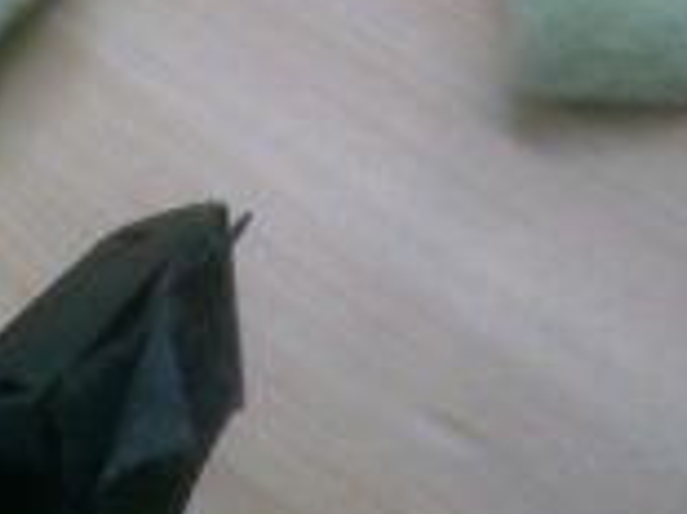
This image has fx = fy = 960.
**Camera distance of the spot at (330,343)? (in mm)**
The spot at (330,343) sits about 140 mm away.

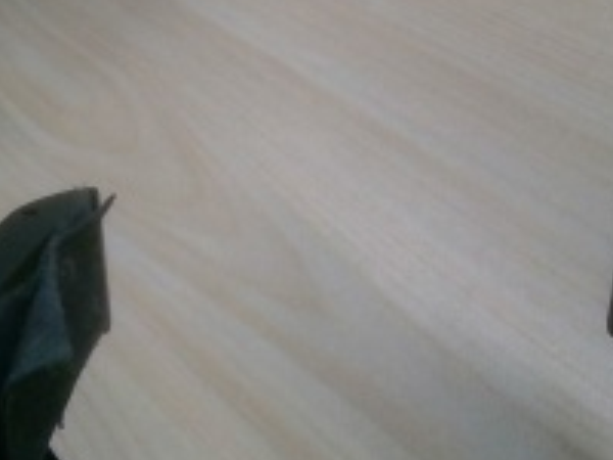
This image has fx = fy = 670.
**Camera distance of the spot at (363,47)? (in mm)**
The spot at (363,47) sits about 186 mm away.

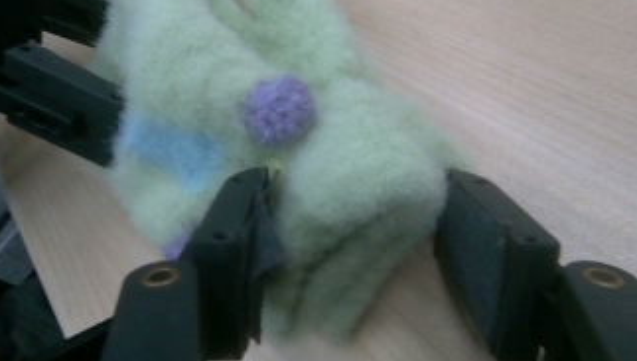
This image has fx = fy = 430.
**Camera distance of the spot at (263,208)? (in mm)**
The spot at (263,208) sits about 82 mm away.

